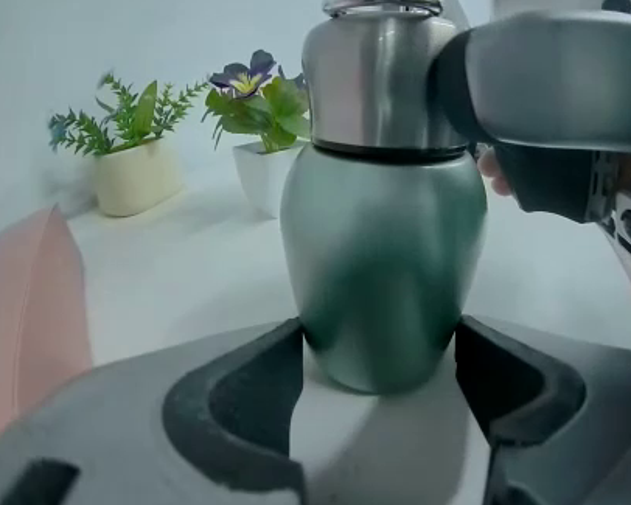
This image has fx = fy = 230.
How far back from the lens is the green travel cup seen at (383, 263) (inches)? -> 1.7 in.
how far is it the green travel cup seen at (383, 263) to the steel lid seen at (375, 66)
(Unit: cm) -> 3.6 cm.
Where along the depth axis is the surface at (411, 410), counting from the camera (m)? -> 0.092 m.
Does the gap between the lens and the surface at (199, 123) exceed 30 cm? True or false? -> True.
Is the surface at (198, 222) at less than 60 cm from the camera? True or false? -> True.
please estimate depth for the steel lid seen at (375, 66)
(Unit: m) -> 0.029 m.
